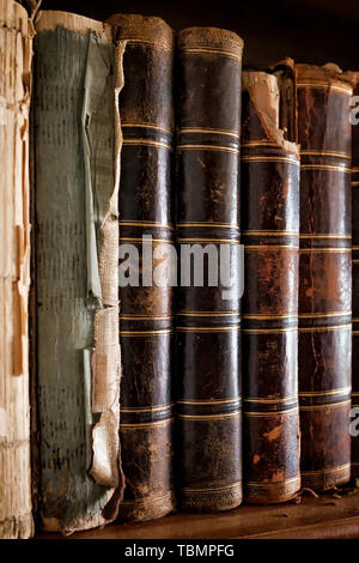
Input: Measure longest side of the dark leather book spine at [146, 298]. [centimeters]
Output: close to 21.8 cm
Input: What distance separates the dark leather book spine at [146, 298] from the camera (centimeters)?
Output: The camera is 43.4 cm from the dark leather book spine at [146, 298].
